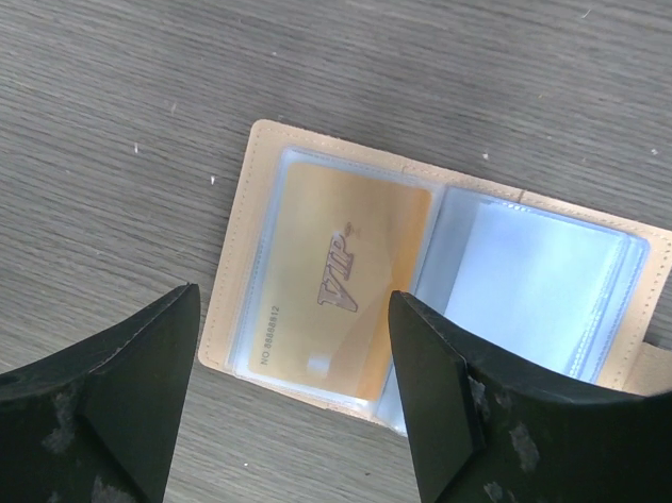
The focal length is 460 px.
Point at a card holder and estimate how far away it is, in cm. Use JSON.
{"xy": [363, 223], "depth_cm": 17.7}
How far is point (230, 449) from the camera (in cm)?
20.2
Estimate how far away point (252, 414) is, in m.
0.198
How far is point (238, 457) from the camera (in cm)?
20.2
